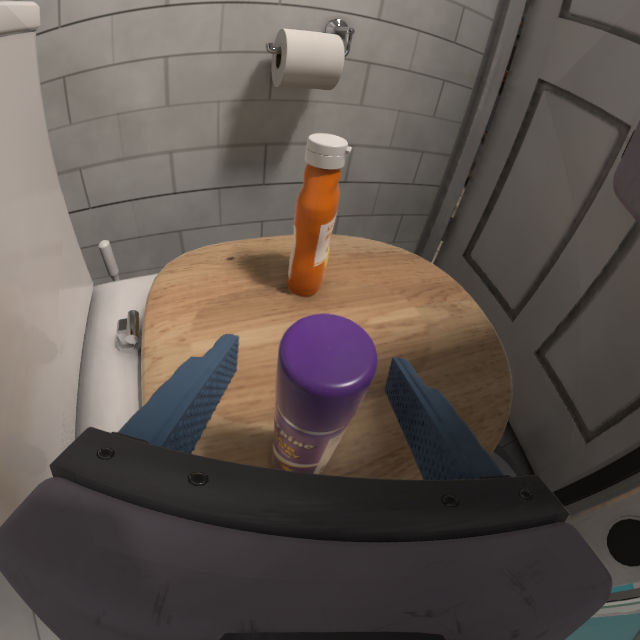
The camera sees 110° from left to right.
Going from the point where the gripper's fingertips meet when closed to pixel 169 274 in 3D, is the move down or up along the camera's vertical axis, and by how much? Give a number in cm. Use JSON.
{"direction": "up", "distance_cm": 8.7}

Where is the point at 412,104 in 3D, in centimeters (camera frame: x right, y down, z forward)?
(21.4, -49.8, 63.6)

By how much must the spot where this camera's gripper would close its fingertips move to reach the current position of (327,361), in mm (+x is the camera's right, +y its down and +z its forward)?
(7, -10, -63)

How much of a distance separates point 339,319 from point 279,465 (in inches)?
5.70

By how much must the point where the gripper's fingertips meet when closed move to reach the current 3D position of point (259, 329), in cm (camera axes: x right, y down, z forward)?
(-6.2, -1.8, 15.1)

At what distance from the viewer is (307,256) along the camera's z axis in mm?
353

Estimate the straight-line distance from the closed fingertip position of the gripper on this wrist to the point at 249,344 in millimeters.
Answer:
153

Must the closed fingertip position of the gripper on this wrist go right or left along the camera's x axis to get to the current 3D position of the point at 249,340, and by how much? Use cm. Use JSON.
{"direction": "left", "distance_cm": 7.1}

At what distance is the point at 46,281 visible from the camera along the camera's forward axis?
25.6cm

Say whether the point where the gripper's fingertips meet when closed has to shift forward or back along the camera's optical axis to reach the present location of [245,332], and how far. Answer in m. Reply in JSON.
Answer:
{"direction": "forward", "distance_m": 0.145}

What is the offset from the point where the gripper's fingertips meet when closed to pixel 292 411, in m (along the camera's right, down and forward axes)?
(-0.009, 0.016, -0.050)

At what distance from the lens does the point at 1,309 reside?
172 mm

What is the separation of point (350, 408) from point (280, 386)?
1.36 inches

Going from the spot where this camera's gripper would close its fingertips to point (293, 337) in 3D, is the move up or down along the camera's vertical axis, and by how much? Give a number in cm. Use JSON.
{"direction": "up", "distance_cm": 2.0}

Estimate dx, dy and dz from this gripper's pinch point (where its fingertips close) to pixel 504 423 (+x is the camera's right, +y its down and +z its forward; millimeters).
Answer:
(215, 91, 122)

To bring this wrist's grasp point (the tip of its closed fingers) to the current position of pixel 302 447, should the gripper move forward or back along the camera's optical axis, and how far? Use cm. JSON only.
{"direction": "back", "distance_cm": 2.1}

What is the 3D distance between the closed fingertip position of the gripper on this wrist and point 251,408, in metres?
0.12

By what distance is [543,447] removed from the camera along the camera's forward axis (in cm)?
69.3

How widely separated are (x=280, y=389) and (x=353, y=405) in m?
0.04

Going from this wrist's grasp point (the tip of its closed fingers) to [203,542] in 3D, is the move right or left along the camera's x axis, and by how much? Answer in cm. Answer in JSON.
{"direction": "left", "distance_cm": 1.7}
